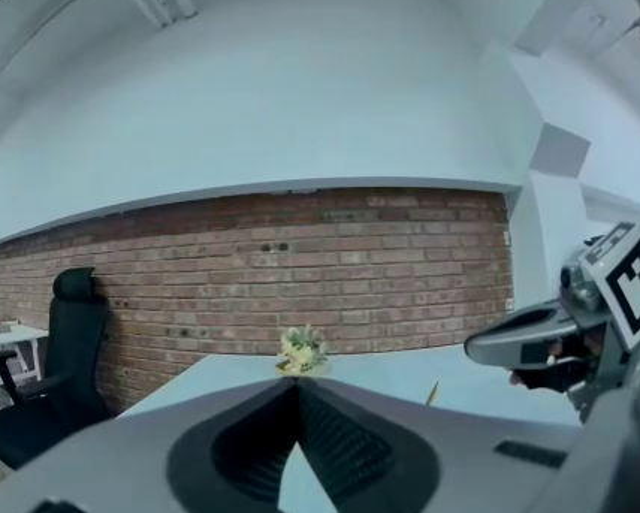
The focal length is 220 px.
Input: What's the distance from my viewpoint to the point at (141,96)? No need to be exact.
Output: 0.84 metres.
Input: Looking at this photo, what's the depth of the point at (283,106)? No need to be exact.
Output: 0.83 metres.
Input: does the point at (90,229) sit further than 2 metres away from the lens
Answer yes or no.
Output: No.
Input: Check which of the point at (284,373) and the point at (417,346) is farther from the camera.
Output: The point at (417,346).
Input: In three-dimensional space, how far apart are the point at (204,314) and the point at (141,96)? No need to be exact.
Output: 1.20 metres.
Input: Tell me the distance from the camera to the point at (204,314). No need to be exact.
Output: 0.86 metres.
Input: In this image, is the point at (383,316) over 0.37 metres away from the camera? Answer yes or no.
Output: Yes.
